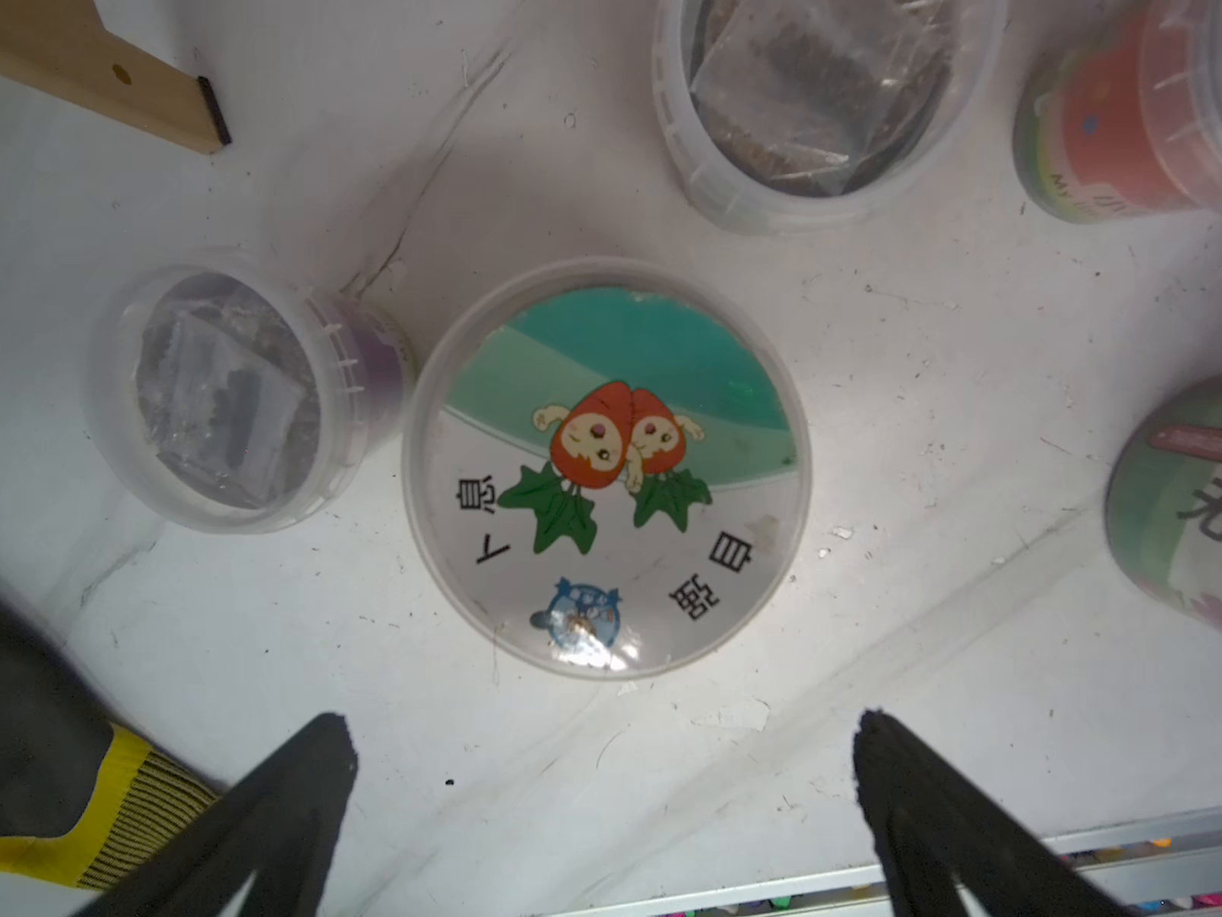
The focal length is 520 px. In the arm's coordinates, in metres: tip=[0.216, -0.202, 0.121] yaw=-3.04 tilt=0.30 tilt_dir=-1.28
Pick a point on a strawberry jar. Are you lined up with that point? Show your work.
Strawberry jar: at (607, 468)
Going straight down, the gripper lands at: (615, 679)
Error right in the picture ≈ -0.001 m
Error up in the picture ≈ 0.045 m
Picture right, in the arm's axes = (cos(yaw), sin(yaw)) = (cos(-3.04), sin(-3.04)) = (-0.995, -0.101)
Picture up, in the arm's axes = (-sin(yaw), cos(yaw)) = (0.101, -0.995)
Move = error right * picture right + error up * picture up = -0.001 * (-0.995, -0.101) + 0.045 * (0.101, -0.995) = (0.006, -0.045) m
Goal = tip + move = (0.216, -0.202) + (0.006, -0.045) = (0.222, -0.247) m
Length of the move = sqrt(0.006^2 + (-0.045)^2) = 0.045 m
Lined up (within 0.02 m)? 0.045 >= 0.02, so no
